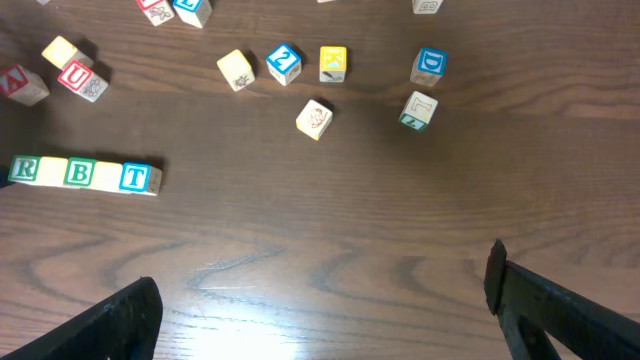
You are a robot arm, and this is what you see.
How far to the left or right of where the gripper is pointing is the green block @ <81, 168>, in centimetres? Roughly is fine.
26 centimetres left
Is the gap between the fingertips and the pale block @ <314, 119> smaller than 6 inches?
nope
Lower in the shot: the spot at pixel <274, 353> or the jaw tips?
the spot at pixel <274, 353>
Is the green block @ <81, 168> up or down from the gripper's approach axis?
down
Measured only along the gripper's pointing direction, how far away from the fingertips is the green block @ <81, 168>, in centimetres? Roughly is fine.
25 centimetres
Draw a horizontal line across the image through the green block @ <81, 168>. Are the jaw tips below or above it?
below
